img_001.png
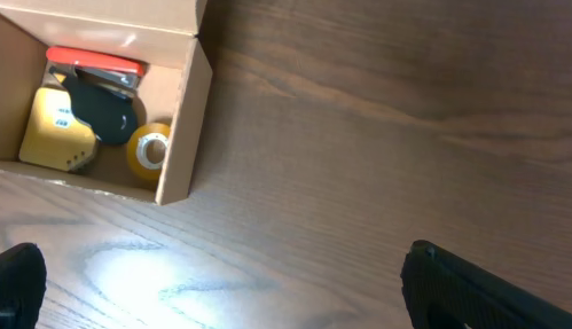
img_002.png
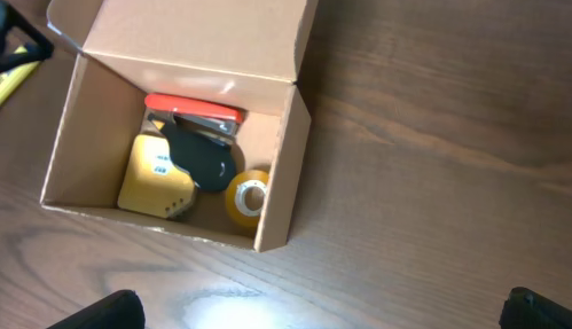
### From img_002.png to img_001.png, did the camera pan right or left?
Right.

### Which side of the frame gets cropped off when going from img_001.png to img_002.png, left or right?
Right.

